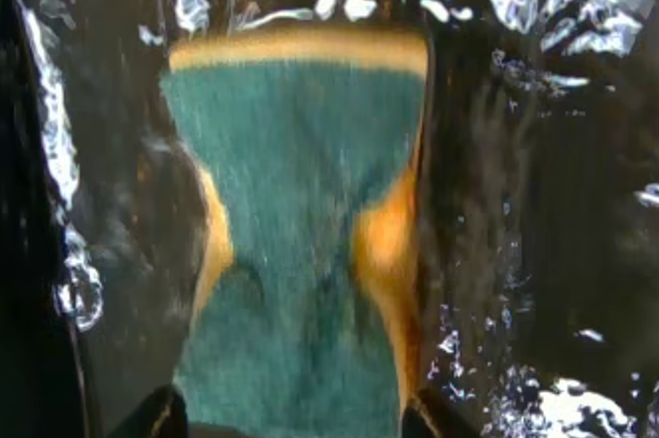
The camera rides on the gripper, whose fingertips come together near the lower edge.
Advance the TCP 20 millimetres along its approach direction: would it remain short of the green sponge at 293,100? yes
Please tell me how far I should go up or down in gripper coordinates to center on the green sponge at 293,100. up: 35 millimetres
